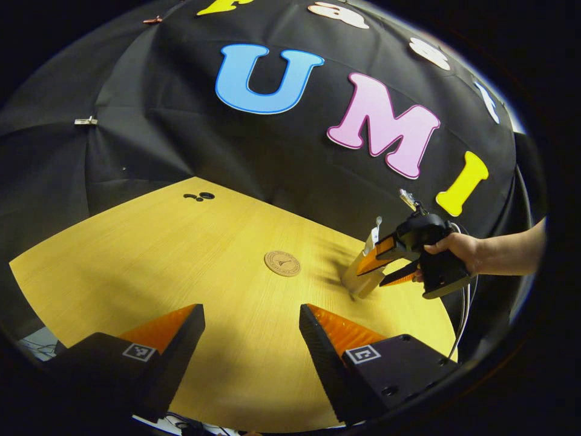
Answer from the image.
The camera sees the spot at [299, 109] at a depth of 20.4 inches.
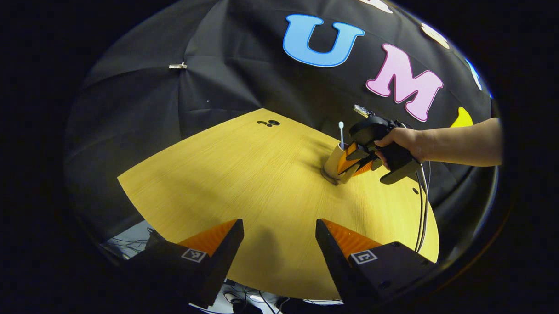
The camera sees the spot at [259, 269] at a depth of 6.4 inches.
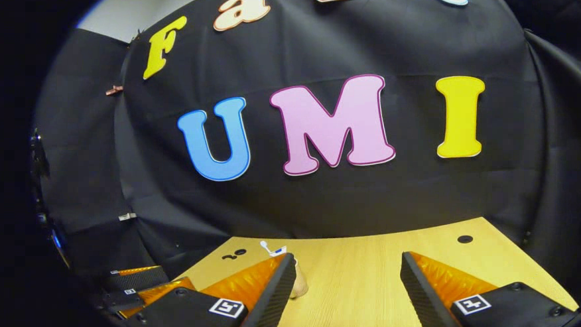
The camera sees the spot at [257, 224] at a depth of 33.7 inches.
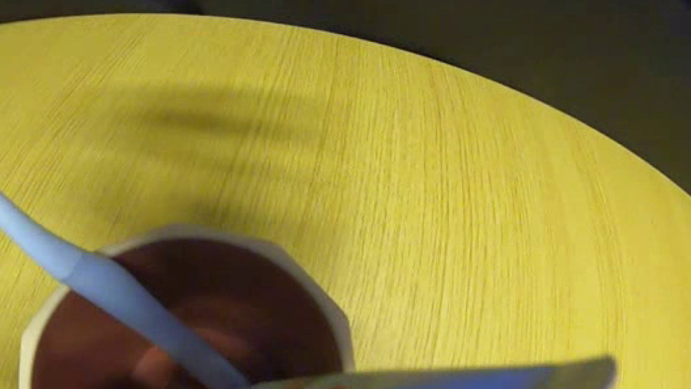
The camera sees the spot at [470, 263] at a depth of 9.3 inches.
